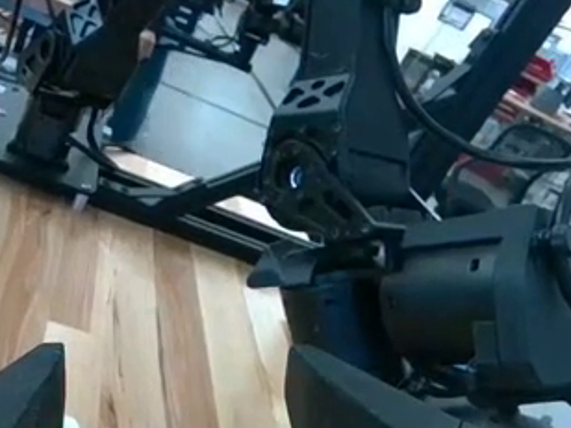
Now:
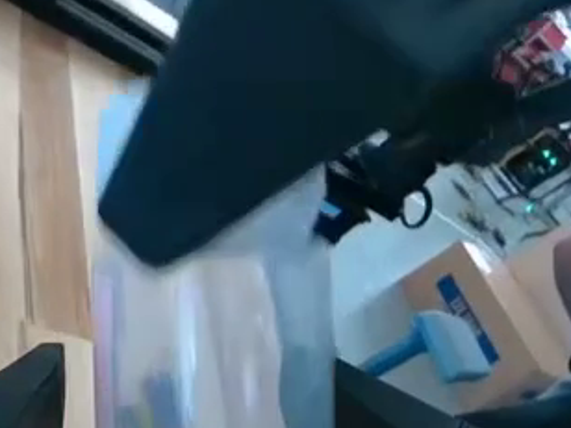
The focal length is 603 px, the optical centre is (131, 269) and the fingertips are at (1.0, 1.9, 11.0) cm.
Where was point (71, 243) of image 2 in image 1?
[203, 402]
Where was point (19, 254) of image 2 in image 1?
[162, 413]
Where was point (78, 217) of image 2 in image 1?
[208, 381]
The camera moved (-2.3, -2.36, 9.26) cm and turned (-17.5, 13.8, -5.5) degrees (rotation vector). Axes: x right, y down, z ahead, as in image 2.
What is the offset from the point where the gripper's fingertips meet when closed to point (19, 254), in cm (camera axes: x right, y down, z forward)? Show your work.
Match in image 1: (162, 413)
Lens distortion: small
With the camera's turn undone = (162, 413) rotated by (17.5, -13.8, 5.5) degrees = (10, 222)
Disparity in y = 222 - 254 = -32 px
Pixels from centre = 222 - 269 = -47 px
Depth = (focal length × move down - pixels from centre × move ahead) / disparity = (603 × (-2.36) - (-47) × 9.26) / (-32) = (-1423.08 - (-435.22)) / (-32) = -987.86 / (-32) = 30.9 cm
Right of the camera = (x - centre x) × depth / focal length = (19 - 131) × 30.9 / 603 = -5.7 cm
Down from the camera = (y - centre y) × depth / focal length = (254 - 269) × 30.9 / 603 = -0.8 cm
From the fingertips = (right, down, depth) - fingertips = (-5.7, -0.8, 30.9) - (1.0, 1.9, 11.0) = (-6.7, -2.7, 19.9) cm
Between the fingers? no
